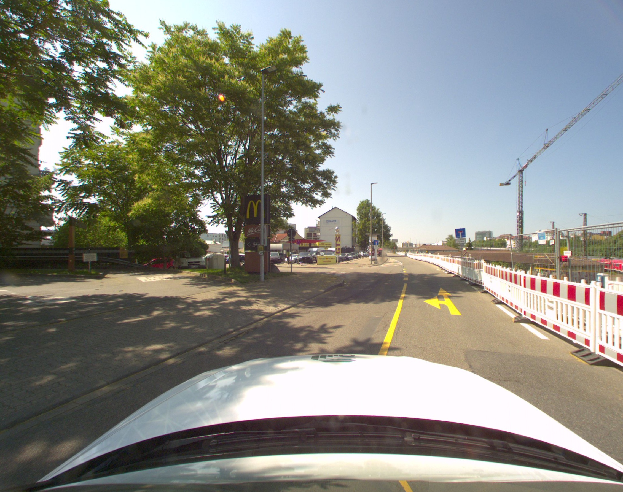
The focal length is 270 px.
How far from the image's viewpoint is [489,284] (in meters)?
8.76

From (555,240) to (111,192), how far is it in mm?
26734

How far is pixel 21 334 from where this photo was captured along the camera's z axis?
514cm

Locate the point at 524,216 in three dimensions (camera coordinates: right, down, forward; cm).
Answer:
(6055, -809, 7199)

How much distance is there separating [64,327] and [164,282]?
25.6ft

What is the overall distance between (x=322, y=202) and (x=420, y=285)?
8.61 metres

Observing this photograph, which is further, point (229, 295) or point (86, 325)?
point (229, 295)

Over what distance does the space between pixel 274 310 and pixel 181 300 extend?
3.08 m

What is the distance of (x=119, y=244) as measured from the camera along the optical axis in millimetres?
26291

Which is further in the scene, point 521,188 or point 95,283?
point 521,188

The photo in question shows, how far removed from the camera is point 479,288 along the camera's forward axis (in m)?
10.4

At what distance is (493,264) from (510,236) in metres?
1.25

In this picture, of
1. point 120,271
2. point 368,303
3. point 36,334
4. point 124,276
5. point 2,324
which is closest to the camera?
point 36,334

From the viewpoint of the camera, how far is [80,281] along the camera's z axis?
46.5 ft

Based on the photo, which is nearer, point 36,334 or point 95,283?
point 36,334

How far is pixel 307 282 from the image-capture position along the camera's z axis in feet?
42.5

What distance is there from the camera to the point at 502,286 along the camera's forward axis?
7169mm

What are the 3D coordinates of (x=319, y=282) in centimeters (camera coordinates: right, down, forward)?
(45, 179, 1324)

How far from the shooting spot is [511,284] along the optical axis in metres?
6.33

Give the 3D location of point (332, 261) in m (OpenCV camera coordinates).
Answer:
(2.76, 2.01, 33.41)

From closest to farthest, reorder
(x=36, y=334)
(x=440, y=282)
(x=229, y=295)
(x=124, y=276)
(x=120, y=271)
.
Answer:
(x=36, y=334) < (x=229, y=295) < (x=440, y=282) < (x=124, y=276) < (x=120, y=271)

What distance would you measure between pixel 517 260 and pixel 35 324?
1243 cm

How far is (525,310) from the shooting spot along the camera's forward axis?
548cm
